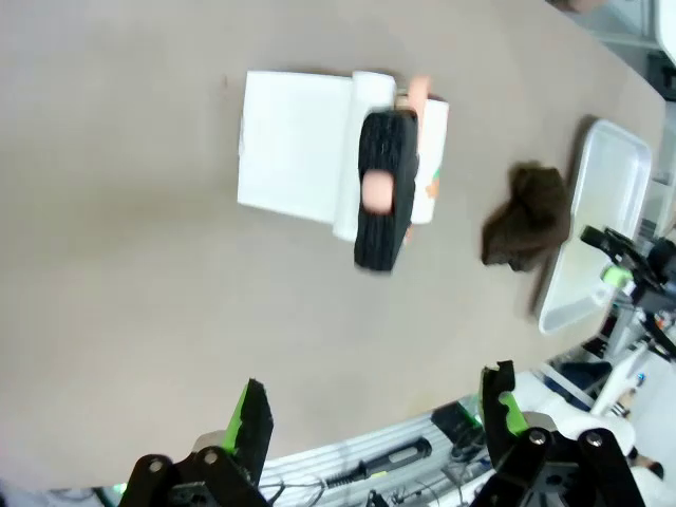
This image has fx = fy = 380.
Give an estimate of the distance between the surface at [308, 258] and the surface at [534, 116]. In cm, please. Digits only.
32.3
What's the camera's distance to the surface at [61, 313]? In cm, please. Digits only.
25.9
From the camera's point of view, which is nearer: the surface at [405, 146] or the surface at [360, 297]?
surface at [405, 146]
For this image, determine the depth of the surface at [211, 426]. In cm, please. Digits only.
37.7
What distance separates the surface at [308, 258] from the camera? In cm, please. Digits only.
34.6
Distance from the surface at [405, 146] to the surface at [360, 297]? In cm, please. Digits only.
24.4
